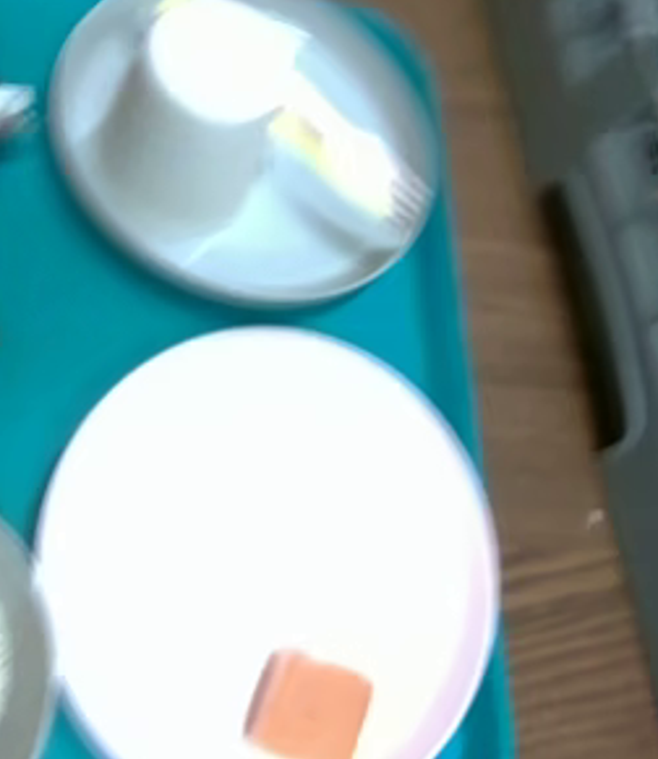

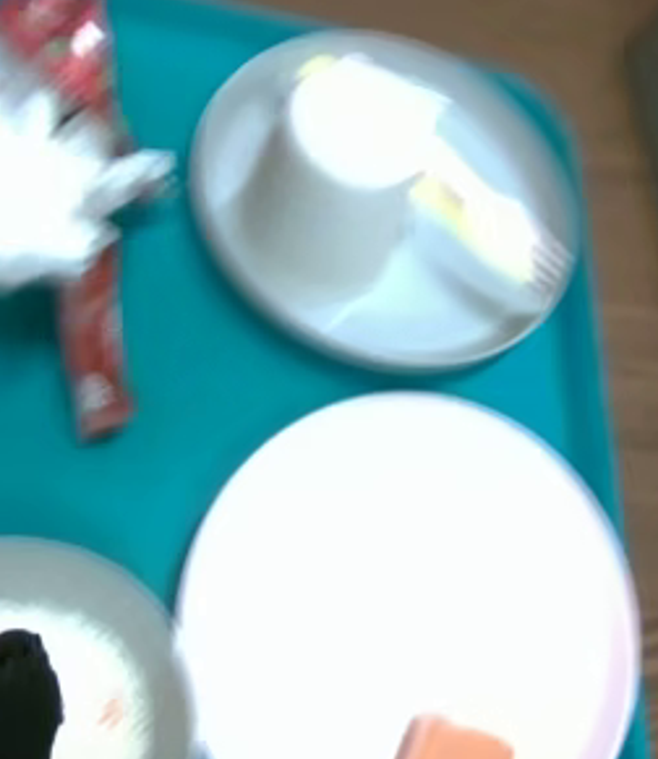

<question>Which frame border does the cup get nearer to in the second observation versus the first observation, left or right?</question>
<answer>Right.</answer>
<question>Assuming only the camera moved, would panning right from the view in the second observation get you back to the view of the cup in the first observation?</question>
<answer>Yes.</answer>
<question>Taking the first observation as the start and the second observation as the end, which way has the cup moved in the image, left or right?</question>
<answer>Right.</answer>
